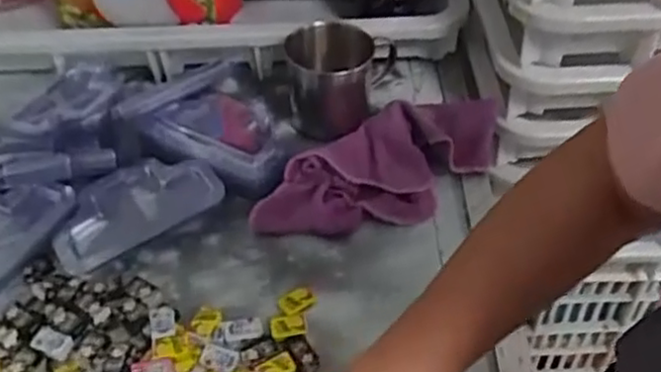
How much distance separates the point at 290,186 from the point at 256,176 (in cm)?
3.6

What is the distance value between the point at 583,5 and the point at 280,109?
0.312 meters

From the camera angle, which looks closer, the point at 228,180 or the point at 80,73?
the point at 228,180

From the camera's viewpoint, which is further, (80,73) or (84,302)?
(80,73)

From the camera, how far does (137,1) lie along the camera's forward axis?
0.728 m

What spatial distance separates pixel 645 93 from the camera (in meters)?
0.364

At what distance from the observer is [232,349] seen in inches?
19.82

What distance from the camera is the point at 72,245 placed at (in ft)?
1.868

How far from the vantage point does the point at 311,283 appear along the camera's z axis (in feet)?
1.789

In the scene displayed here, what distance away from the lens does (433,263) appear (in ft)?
1.832

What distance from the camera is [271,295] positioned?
1.789 ft

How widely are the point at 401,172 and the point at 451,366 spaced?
226 mm

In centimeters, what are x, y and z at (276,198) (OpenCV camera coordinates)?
(-4.5, 1.0, 58.1)

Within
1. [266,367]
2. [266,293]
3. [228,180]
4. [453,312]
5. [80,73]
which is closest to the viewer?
[453,312]

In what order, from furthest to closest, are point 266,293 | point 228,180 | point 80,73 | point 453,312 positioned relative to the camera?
point 80,73 > point 228,180 > point 266,293 > point 453,312

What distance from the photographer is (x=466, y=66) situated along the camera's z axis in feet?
2.382

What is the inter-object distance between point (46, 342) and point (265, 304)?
16.2 cm

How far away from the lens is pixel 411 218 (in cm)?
58.9

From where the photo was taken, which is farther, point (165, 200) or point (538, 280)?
point (165, 200)

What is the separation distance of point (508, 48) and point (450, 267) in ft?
0.866

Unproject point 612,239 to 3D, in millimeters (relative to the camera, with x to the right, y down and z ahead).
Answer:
(169, 32, 417)

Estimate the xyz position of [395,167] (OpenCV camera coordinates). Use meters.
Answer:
(0.056, -0.016, 0.597)

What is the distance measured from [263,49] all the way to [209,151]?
140 mm
